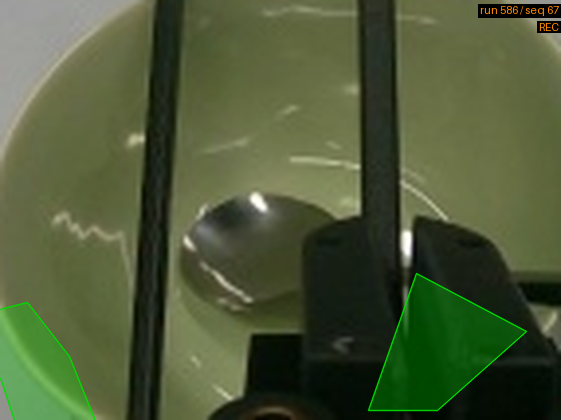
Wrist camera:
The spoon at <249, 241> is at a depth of twenty-two centimetres.
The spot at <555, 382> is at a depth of seven centimetres.
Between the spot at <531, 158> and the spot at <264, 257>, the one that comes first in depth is the spot at <531, 158>.
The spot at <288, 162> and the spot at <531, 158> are seven centimetres apart.
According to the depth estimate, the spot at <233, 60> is twenty-one centimetres from the camera.
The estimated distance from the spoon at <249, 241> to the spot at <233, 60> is five centimetres.
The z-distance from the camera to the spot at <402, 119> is twenty-one centimetres.
